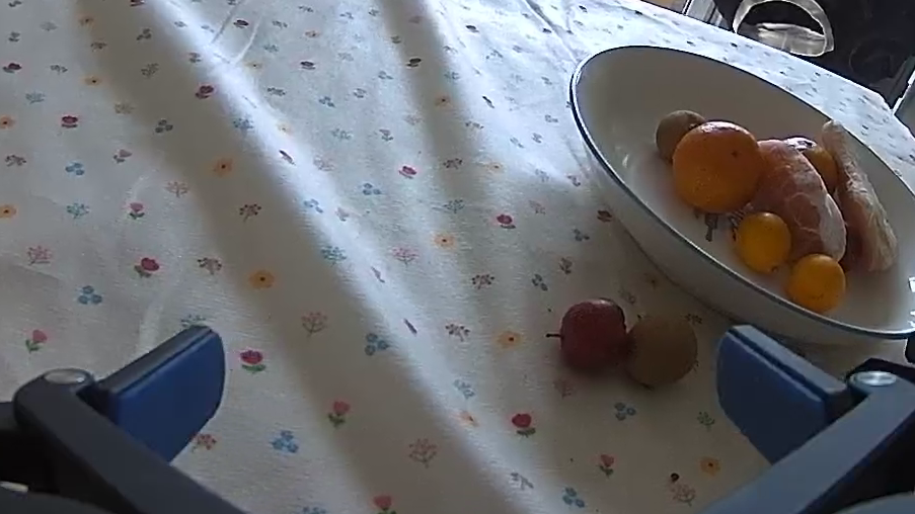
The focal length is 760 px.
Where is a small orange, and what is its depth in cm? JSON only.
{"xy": [714, 161], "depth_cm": 32.8}
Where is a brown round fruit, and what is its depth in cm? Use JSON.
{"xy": [664, 339], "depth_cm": 24.1}
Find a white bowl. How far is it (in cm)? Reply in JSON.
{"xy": [624, 88], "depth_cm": 37.1}
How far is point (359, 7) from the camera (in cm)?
41.5
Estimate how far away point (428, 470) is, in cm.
19.4
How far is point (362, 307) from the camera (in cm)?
22.6
